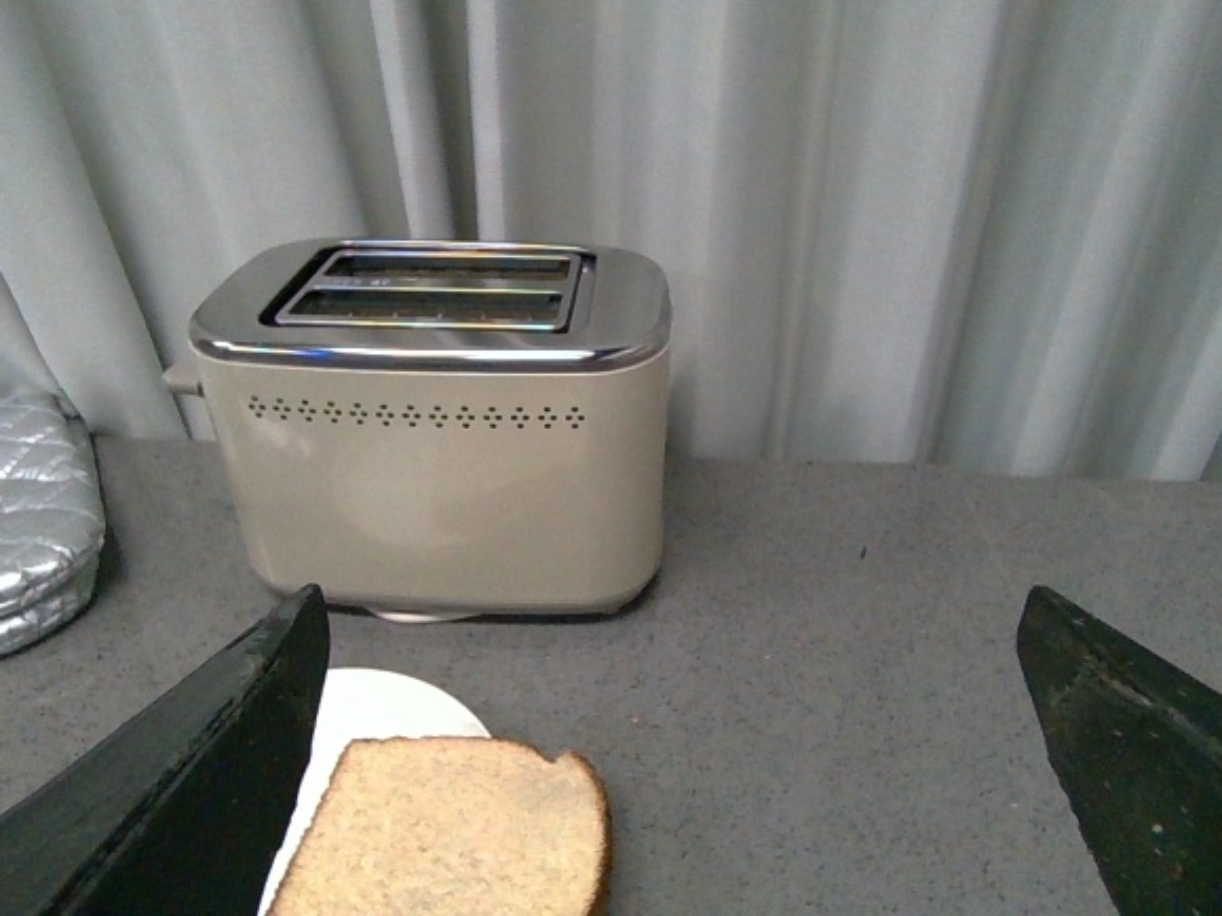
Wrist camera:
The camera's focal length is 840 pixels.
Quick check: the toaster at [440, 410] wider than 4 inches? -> yep
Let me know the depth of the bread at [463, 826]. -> approximately 13.9 inches
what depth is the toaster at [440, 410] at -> approximately 16.1 inches
